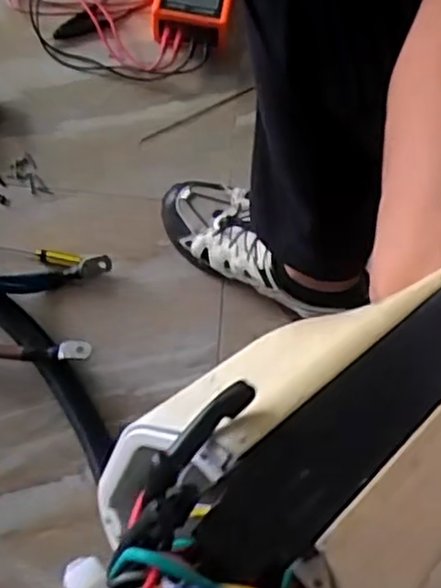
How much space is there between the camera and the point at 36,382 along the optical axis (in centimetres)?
76.9

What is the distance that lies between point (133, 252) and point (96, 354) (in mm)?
136

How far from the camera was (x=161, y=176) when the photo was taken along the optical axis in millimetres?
900

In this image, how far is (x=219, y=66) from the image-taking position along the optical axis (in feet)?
3.022

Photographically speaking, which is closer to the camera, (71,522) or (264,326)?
(71,522)

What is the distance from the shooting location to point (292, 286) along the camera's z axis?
718mm

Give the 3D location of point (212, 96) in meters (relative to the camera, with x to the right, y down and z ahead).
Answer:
(-0.011, -0.265, 0.918)

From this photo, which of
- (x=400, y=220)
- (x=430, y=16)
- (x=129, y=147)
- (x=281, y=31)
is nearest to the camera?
(x=400, y=220)

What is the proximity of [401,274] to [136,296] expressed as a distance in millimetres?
603

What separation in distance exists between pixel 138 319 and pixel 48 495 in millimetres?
213

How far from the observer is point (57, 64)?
931mm

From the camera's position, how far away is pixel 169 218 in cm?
81.6

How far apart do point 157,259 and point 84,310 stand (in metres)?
0.105

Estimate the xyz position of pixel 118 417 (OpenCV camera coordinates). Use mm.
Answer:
(-109, 133, 756)

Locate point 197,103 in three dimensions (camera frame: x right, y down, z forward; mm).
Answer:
(-30, -256, 918)

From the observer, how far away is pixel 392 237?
246 millimetres

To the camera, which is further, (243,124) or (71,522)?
(243,124)

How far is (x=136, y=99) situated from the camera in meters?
0.913

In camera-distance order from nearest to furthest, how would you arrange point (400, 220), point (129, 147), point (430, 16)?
1. point (400, 220)
2. point (430, 16)
3. point (129, 147)

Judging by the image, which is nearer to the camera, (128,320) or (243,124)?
(128,320)

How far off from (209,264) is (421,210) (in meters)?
0.576

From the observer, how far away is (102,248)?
84.3cm
